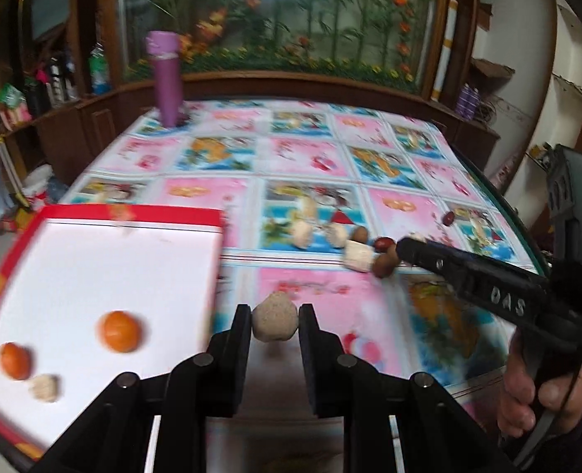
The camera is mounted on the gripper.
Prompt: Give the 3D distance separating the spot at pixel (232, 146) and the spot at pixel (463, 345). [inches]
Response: 17.1 inches

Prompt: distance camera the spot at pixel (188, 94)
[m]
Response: 1.089 metres

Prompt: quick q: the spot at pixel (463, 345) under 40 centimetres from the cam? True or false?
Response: True

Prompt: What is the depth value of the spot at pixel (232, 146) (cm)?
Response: 41.0 centimetres

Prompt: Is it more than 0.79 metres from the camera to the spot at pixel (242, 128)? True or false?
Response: False

